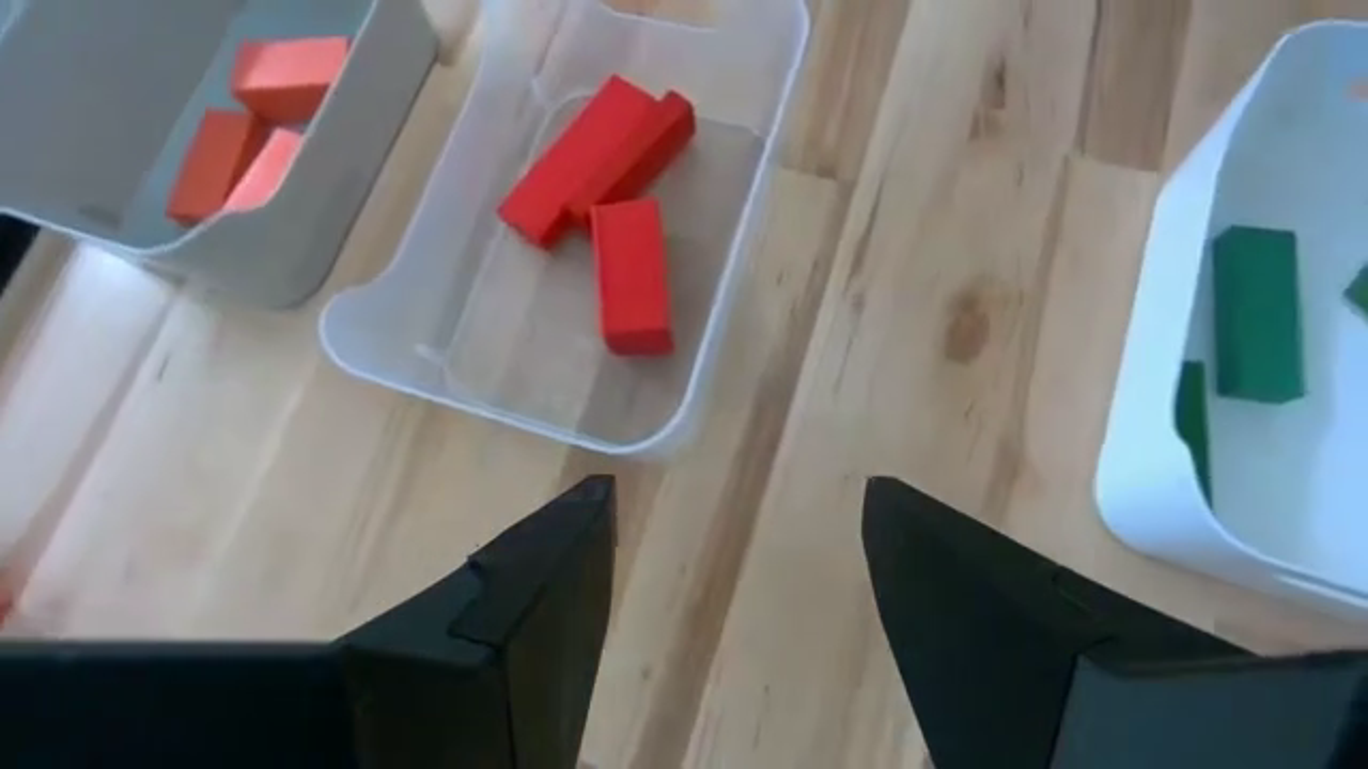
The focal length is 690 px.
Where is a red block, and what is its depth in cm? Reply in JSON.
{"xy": [629, 231], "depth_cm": 30.1}
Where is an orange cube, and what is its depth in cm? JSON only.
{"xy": [287, 71], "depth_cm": 34.1}
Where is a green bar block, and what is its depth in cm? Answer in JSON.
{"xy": [1262, 372], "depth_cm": 27.9}
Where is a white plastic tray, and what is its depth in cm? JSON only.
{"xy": [467, 330], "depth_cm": 33.2}
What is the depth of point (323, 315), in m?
0.332
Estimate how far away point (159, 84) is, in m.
0.362
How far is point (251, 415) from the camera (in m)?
0.329
